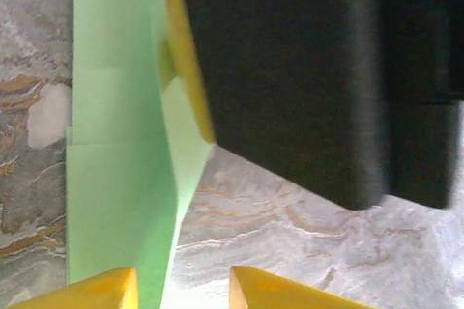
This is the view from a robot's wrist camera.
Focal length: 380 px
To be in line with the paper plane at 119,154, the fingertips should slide 0.020 m left.
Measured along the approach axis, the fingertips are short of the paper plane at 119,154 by 0.037 m.
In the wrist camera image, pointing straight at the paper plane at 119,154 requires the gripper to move up.
